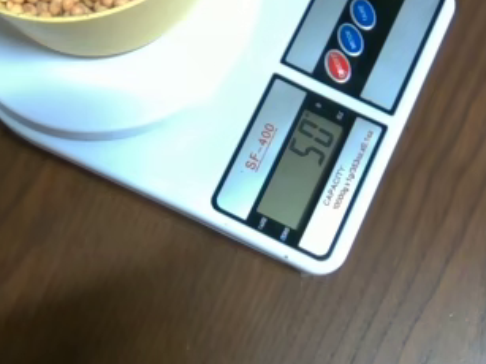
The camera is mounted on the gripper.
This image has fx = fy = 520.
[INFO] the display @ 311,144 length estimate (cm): 5
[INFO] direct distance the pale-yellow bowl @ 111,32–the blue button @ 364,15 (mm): 119
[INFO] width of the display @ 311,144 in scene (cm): 2
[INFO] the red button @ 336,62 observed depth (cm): 23
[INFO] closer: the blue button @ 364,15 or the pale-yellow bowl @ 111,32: pale-yellow bowl
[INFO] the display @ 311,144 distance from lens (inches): 9
